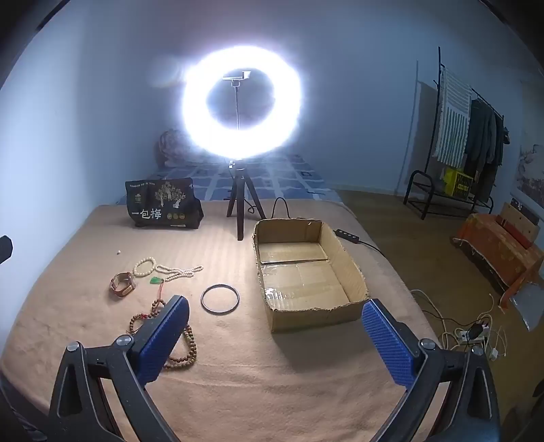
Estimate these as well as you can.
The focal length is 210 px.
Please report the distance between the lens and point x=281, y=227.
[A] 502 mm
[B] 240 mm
[A] 502 mm
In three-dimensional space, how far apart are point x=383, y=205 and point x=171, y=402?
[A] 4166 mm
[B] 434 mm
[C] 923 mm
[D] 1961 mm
[D] 1961 mm
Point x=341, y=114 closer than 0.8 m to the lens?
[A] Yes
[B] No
[B] No
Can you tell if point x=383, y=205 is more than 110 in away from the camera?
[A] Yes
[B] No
[B] No
